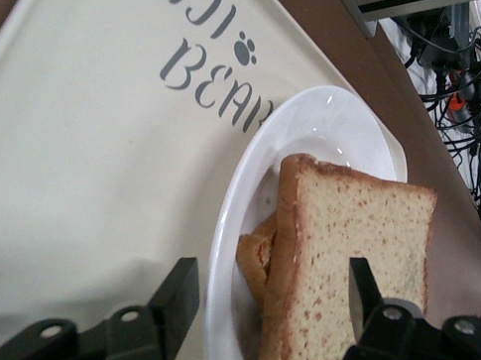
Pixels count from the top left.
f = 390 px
How should I move, left or right, to get my gripper in line with the white plate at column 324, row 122?
=> right
How far away from the viewer does the white plate sit, in cm? Number only.
=> 26
